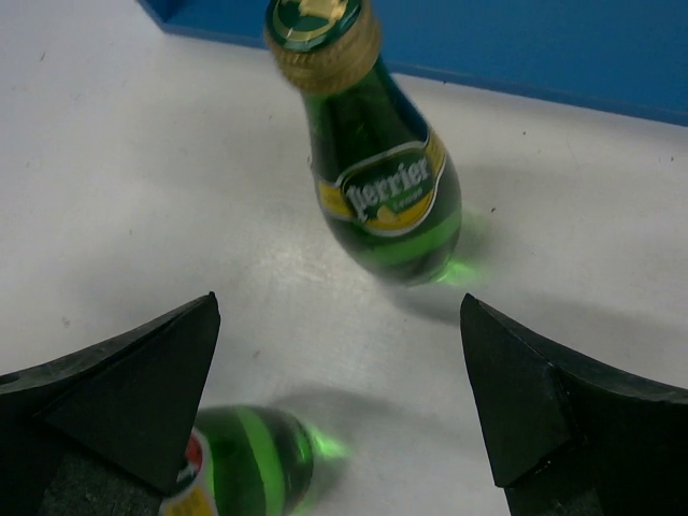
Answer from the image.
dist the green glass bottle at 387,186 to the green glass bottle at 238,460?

~5.2 in

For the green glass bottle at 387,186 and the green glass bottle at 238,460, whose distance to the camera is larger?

the green glass bottle at 238,460

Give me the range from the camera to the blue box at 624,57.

~10.4 in

